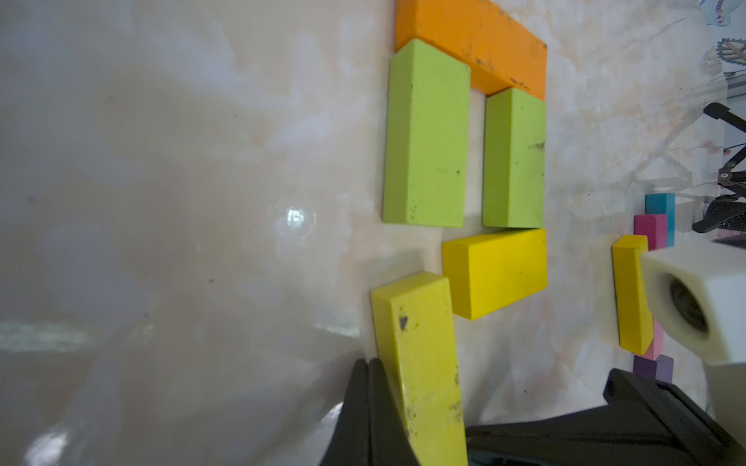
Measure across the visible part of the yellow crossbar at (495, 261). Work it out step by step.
Actual size ≈ 3.2 cm
Opposite edges: (490, 233), (504, 306)
Apparent size = √((504 - 490)² + (306 - 233)²) = 74 px
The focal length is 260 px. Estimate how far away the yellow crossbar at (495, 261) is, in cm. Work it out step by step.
Distance = focal length · actual size / apparent size = 260 · 3.2 / 74 = 11.2 cm
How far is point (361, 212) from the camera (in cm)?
9.6
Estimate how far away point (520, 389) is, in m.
0.153
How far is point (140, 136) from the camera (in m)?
0.064
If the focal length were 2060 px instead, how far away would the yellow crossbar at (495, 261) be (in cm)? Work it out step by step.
Distance = focal length · actual size / apparent size = 2060 · 3.2 / 74 = 89.1 cm
